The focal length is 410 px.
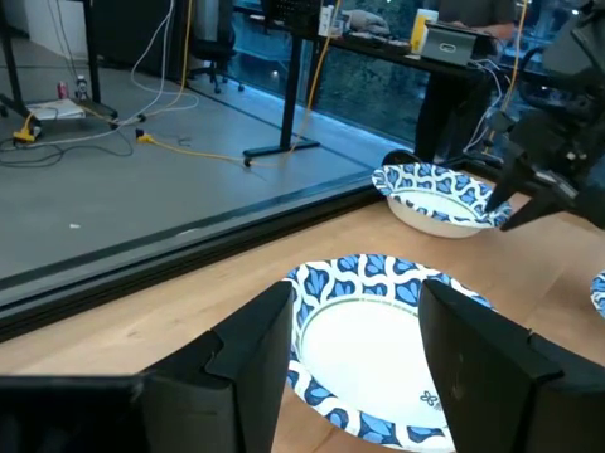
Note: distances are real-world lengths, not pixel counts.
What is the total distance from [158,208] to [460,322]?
6.961ft

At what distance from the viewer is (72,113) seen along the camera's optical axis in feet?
8.592

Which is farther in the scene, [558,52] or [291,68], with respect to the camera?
[291,68]

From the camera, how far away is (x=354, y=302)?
1.136 ft

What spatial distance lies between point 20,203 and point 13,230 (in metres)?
0.237

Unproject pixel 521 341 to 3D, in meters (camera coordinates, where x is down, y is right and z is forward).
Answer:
(0.020, 0.038, 0.068)

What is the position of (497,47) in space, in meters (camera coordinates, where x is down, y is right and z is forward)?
(-0.811, 0.880, 1.796)

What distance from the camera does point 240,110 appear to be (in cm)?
368.3

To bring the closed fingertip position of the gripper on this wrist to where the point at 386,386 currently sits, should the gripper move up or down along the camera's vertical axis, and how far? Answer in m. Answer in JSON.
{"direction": "down", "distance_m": 0.095}

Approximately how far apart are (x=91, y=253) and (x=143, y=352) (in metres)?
1.598

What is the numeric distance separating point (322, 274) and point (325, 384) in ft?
0.286

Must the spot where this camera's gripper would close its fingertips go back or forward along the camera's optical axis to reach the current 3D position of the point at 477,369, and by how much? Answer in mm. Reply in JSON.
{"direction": "back", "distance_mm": 37}

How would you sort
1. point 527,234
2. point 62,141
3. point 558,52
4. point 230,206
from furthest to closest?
1. point 62,141
2. point 230,206
3. point 527,234
4. point 558,52

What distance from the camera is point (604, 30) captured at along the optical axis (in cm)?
33.9

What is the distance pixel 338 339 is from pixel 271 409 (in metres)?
0.241

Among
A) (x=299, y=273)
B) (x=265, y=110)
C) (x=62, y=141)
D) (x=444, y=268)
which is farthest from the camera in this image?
(x=265, y=110)

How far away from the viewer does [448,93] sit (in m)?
2.002

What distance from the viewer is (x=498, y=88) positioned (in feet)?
6.057

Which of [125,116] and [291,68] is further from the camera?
[125,116]

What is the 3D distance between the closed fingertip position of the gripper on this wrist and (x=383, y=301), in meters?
0.254

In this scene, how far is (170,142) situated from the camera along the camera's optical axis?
2.772m

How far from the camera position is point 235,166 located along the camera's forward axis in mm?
2625

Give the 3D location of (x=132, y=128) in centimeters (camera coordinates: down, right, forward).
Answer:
(-68.0, -117.6, 289.2)

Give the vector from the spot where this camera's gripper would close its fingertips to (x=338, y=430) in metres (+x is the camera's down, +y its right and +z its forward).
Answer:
(0.109, 0.008, 0.145)

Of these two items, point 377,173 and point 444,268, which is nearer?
point 444,268

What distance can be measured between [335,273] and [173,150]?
8.417 ft

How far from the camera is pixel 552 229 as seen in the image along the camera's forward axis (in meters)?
0.585
